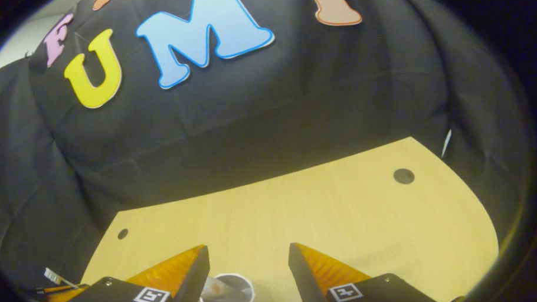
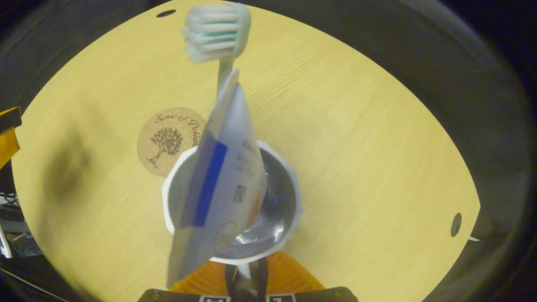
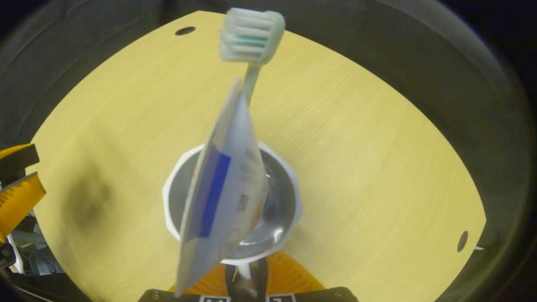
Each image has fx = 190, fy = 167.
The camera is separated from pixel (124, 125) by 0.236 meters.
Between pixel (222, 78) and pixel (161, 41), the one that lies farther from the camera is pixel (161, 41).
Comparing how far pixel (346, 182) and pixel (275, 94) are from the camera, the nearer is pixel (346, 182).
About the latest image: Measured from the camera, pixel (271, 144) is 0.229 meters away.
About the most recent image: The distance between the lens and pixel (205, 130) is 0.233 meters.
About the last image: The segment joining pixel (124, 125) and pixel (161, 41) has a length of 0.265 meters.
